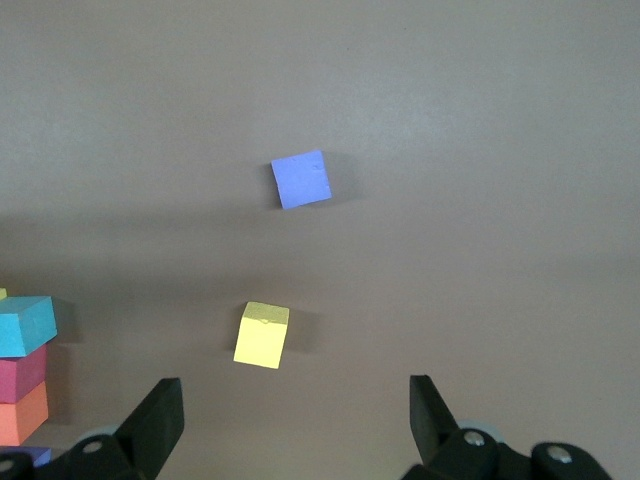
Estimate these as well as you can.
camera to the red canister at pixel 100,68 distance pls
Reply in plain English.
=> I can't find the red canister in this picture.
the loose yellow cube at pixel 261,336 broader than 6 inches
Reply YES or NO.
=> NO
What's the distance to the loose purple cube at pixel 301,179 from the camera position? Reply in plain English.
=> The loose purple cube at pixel 301,179 has a depth from the camera of 17.8 inches.
